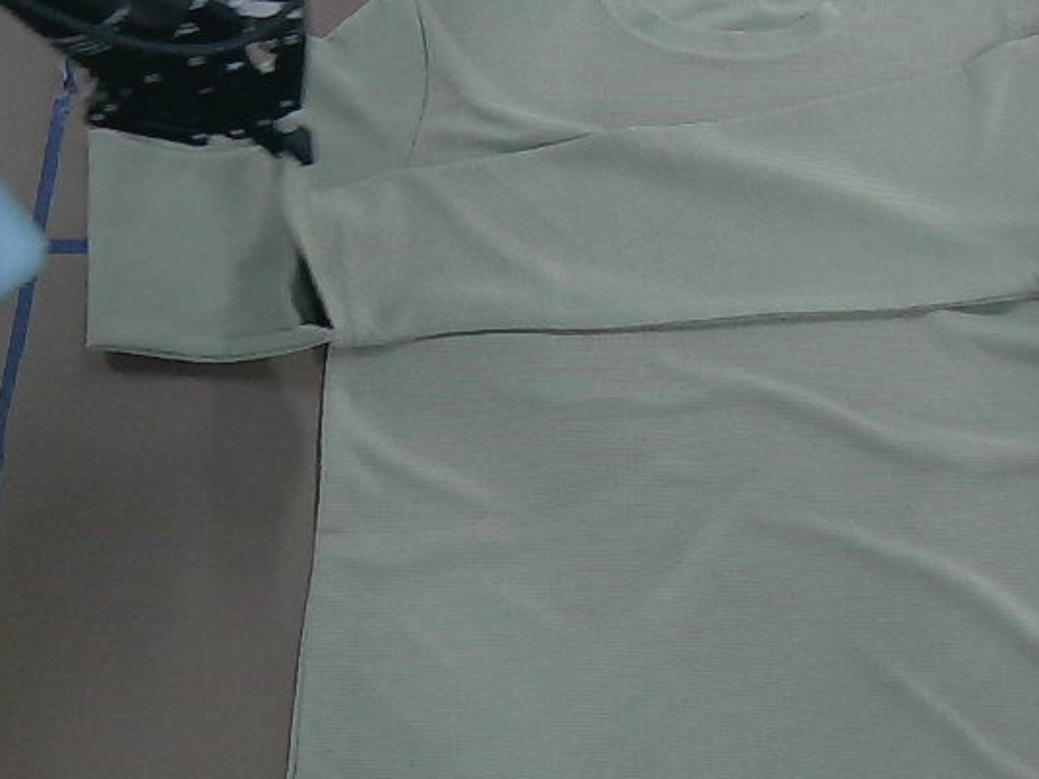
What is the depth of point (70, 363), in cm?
86.2
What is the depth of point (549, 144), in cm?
91.8
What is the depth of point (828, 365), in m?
0.867
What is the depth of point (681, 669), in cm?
79.7
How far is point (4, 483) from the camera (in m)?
0.830
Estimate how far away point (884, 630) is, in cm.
80.7
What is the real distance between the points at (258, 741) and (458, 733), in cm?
11.6
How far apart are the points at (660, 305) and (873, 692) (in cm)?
27.7
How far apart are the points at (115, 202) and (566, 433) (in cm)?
34.0
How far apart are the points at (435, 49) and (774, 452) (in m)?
0.370
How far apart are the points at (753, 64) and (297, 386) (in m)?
0.380
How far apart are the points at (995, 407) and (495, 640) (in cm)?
34.3
